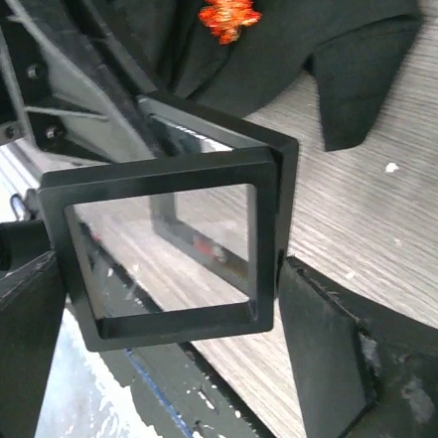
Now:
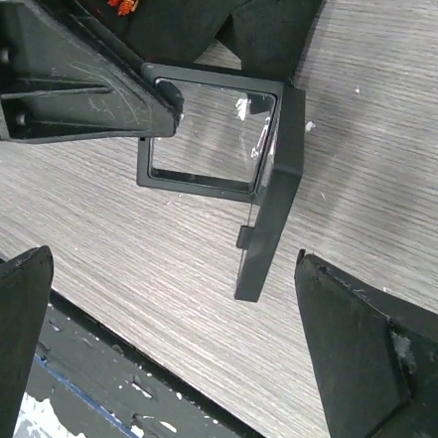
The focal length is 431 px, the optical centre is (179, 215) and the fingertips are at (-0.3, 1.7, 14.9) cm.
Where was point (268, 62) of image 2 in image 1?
[346, 100]
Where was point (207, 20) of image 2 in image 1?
[295, 54]
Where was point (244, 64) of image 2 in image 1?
[322, 100]
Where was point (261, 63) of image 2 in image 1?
[338, 100]
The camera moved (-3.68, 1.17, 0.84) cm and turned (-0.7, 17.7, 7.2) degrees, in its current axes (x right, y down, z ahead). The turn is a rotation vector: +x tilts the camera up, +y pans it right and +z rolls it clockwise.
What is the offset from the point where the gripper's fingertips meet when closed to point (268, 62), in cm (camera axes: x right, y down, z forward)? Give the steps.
Match in image 1: (346, 100)
Lens distortion: small
Without the rotation = (346, 100) rotated by (0.7, -17.7, -7.2) degrees = (191, 91)
Disparity in x = 191 − 268 = -77 px
Pixels from centre = 191 − 179 = 12 px
Depth = (focal length × move right − pixels from centre × move ahead) / disparity = (431 × (-3.68) − 12 × 0.84) / (-77) = (-1586.08 − 10.08) / (-77) = -1596.16 / (-77) = 20.7 cm
Right of the camera = (x − centre x) × depth / focal length = (268 − 179) × 20.7 / 431 = 4.3 cm
Down from the camera = (y − centre y) × depth / focal length = (62 − 215) × 20.7 / 431 = -7.3 cm
Offset = (right, down, depth) − fingertips = (4.3, -7.3, 20.7) − (-0.3, 1.7, 14.9) = (4.6, -9.0, 5.8) cm
Would the fingertips close on that exact spot? no
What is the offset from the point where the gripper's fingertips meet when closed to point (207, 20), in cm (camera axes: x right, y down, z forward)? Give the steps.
Match in image 1: (295, 54)
Lens distortion: small
Without the rotation = (295, 54) rotated by (0.7, -17.7, -7.2) degrees = (139, 48)
Disparity in x = 139 − 207 = -68 px
Pixels from centre = 139 − 179 = -40 px
Depth = (focal length × move right − pixels from centre × move ahead) / disparity = (431 × (-3.68) − (-40) × 0.84) / (-68) = (-1586.08 − (-33.6)) / (-68) = -1552.48 / (-68) = 22.8 cm
Right of the camera = (x − centre x) × depth / focal length = (207 − 179) × 22.8 / 431 = 1.5 cm
Down from the camera = (y − centre y) × depth / focal length = (20 − 215) × 22.8 / 431 = -10.3 cm
Offset = (right, down, depth) − fingertips = (1.5, -10.3, 22.8) − (-0.3, 1.7, 14.9) = (1.8, -12.0, 7.9) cm
Would the fingertips close on that exact spot? no
